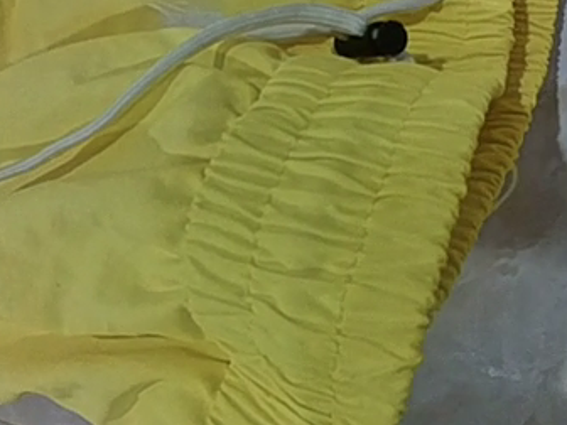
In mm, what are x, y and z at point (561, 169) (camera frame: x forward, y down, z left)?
(169, -13, -88)

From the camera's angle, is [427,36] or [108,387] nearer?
[427,36]

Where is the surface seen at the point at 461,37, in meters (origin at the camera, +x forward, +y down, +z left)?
(0.169, -0.055, -0.055)

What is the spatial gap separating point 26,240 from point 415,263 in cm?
16.8

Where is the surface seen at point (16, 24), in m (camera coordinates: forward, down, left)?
(0.286, -0.101, 0.151)

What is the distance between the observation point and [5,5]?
0.952 feet

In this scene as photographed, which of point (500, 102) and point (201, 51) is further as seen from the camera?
point (201, 51)

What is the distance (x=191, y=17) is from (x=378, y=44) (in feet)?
0.296

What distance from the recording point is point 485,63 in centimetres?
16.5

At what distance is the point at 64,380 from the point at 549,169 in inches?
7.94

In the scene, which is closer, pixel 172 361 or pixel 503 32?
pixel 503 32

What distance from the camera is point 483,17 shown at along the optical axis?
165mm

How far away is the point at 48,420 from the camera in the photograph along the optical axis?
0.292m

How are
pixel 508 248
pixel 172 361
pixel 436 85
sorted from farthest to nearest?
1. pixel 172 361
2. pixel 508 248
3. pixel 436 85

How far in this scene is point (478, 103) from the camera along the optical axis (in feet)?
0.463

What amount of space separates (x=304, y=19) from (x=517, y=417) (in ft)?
0.513

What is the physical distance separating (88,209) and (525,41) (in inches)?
6.47

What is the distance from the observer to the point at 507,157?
156 mm

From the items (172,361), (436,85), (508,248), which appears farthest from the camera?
(172,361)

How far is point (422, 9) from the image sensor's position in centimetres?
17.3

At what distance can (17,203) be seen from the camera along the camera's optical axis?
0.739 feet

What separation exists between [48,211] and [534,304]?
7.17 inches

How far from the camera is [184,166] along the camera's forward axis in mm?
206
